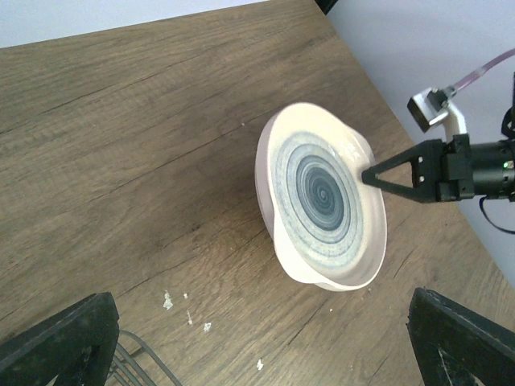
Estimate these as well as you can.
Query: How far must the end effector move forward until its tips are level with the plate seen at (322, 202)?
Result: 214 mm
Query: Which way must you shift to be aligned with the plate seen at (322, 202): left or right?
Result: Right
